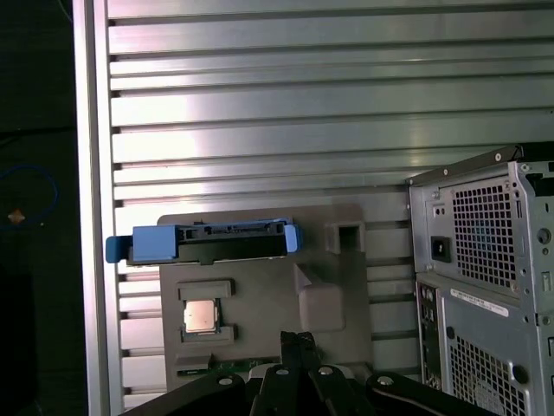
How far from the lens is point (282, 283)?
0.358m

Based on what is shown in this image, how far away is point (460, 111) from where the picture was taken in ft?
1.241

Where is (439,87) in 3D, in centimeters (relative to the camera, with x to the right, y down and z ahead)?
(18.0, -13.8, 37.8)

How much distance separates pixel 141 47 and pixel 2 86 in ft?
3.756

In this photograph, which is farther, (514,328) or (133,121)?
(133,121)

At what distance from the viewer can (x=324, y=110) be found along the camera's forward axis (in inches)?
14.68

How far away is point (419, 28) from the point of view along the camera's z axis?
14.89 inches

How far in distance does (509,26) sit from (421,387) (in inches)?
17.39

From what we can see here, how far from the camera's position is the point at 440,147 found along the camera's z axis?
37.6cm

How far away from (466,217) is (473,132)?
0.470ft

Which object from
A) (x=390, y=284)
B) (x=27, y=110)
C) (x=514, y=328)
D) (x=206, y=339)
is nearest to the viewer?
(x=514, y=328)

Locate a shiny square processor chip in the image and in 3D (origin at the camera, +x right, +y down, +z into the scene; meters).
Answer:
(200, 316), at (-0.078, 0.106, 0.346)

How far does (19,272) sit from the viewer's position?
112.4 centimetres

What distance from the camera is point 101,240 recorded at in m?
0.367

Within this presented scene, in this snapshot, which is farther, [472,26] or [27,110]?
[27,110]

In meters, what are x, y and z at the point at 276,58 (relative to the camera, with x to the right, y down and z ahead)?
(-0.001, -0.168, 0.373)

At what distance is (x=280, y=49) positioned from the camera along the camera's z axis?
0.374 m

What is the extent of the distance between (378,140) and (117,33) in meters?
0.308
